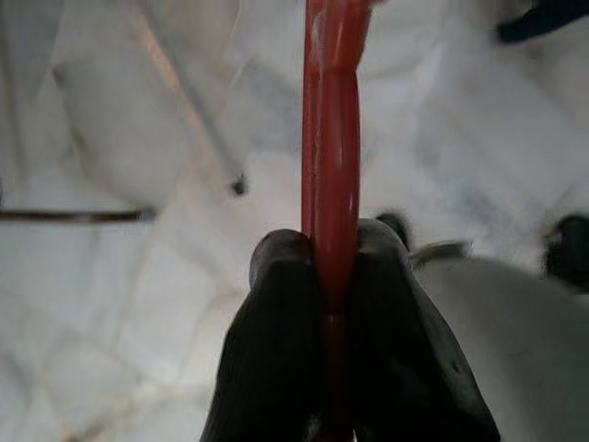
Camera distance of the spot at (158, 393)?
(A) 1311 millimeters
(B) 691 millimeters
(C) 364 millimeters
B
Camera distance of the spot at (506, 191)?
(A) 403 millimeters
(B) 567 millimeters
B
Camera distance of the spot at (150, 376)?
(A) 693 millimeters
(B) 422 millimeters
A
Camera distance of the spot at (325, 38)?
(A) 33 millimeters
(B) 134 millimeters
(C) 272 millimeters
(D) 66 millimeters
D
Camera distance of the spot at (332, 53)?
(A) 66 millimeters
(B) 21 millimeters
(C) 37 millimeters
A
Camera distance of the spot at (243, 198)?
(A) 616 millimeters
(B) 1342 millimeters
A
